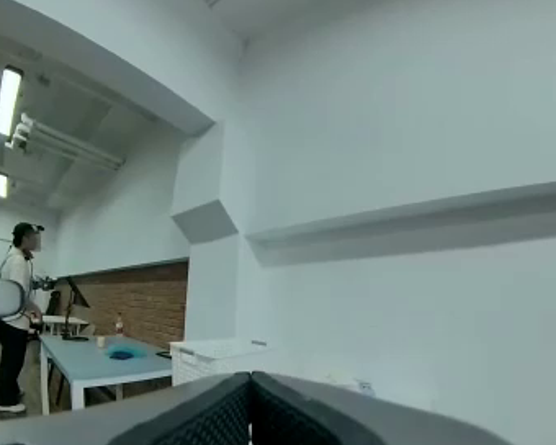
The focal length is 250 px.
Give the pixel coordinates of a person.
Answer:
[25, 308]

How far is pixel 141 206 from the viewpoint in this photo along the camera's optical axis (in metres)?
2.013

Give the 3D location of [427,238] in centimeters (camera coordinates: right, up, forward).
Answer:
(59.9, -5.0, 91.9)

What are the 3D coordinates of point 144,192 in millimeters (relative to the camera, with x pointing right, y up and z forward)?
(-1204, 300, 2062)

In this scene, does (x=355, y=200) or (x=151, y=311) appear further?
(x=151, y=311)

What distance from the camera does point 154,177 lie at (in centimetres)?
202.7

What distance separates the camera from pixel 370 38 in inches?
45.26

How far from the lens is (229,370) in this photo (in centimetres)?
59.5

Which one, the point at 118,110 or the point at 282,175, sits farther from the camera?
the point at 118,110

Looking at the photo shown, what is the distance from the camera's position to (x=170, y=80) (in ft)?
3.621

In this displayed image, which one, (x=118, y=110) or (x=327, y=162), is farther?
(x=118, y=110)

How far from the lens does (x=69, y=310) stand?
148.9 centimetres

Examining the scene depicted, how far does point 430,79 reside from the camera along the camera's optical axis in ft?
3.020

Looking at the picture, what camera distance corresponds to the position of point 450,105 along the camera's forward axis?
849mm

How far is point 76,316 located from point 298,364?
3.545m

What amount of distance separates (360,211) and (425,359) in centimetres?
61.4

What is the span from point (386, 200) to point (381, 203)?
0.022 metres

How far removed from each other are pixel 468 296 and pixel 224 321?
1034 mm
